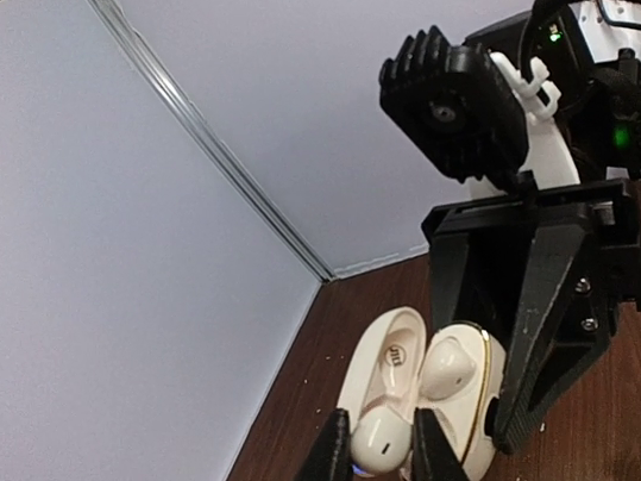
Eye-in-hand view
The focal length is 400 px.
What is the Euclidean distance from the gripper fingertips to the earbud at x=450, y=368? ~2.6 cm
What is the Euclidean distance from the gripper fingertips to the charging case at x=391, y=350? ~2.7 cm
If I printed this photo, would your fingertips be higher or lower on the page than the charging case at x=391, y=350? lower
